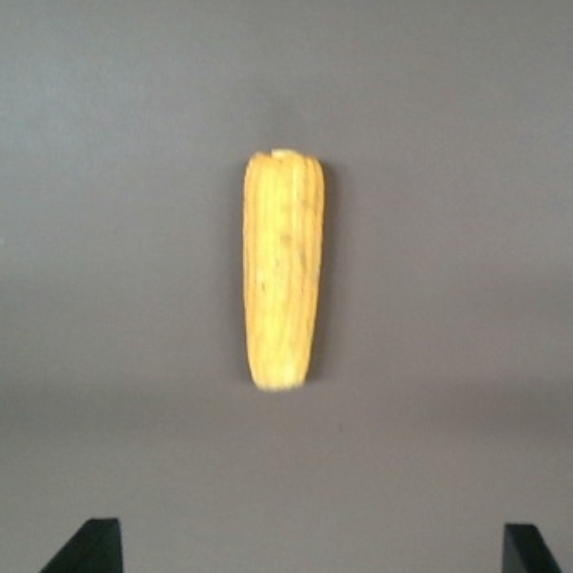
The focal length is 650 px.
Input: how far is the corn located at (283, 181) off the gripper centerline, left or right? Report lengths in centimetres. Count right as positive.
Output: -3.5
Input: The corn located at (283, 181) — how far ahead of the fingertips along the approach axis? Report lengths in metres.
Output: 0.253
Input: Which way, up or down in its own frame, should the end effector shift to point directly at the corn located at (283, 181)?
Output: up
